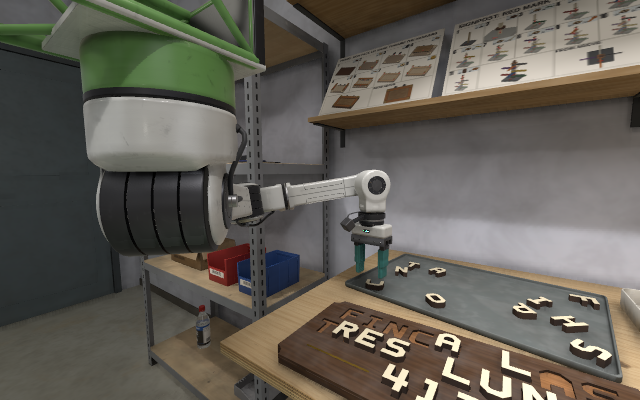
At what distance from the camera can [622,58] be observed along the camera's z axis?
59.1 centimetres

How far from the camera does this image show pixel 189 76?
243mm

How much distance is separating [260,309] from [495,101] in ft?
3.273

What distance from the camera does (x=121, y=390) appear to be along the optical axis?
142.2 cm

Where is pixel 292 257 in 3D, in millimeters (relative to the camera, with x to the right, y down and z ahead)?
(-126, 264, 1246)

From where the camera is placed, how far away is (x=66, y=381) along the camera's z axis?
1.486 meters

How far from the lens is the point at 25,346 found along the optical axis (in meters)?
1.792

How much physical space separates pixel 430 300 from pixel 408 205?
1.640 ft

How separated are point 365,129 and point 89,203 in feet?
8.387

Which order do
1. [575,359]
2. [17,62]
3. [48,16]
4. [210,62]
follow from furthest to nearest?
[48,16], [17,62], [575,359], [210,62]

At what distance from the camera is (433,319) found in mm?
604

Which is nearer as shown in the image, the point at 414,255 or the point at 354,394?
the point at 354,394

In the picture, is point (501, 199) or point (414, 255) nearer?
point (501, 199)

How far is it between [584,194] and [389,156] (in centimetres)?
60.8

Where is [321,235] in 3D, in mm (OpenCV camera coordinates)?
(8, 179, 1366)

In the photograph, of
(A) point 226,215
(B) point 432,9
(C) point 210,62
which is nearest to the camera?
(C) point 210,62

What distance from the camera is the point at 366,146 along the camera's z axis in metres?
1.180

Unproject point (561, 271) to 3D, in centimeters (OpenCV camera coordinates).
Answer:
(74.1, 21.9, 83.3)

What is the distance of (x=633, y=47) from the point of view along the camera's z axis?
58.9 cm

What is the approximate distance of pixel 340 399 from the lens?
0.393 metres

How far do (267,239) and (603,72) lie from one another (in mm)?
1464

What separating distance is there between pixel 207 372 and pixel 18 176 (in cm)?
209.8

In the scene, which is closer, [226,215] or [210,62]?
[210,62]
